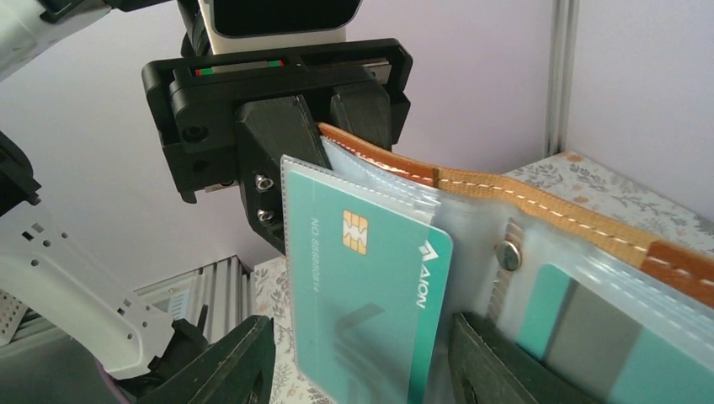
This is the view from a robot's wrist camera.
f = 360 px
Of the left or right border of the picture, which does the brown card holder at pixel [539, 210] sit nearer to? Right.
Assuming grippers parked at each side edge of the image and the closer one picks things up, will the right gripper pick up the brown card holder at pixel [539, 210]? Yes.
